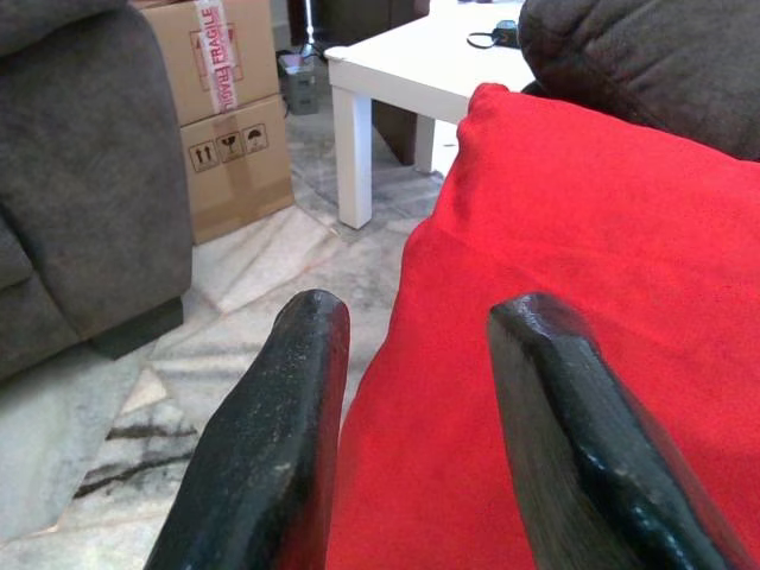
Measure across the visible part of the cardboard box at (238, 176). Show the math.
Real size ≈ 21.8 cm
Opposite edges: (231, 113), (245, 225)
Size in the image = √((245 - 231)² + (225 - 113)²) = 113 px
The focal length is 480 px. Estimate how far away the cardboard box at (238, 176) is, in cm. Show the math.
Distance from the camera = focal length × real size / size in the image = 480 × 21.8 / 113 = 92.6 cm
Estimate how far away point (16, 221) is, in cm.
51.7
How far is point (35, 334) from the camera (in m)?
0.60
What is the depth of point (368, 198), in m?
0.95
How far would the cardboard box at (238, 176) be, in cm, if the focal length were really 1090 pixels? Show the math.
Distance from the camera = focal length × real size / size in the image = 1090 × 21.8 / 113 = 210.3 cm
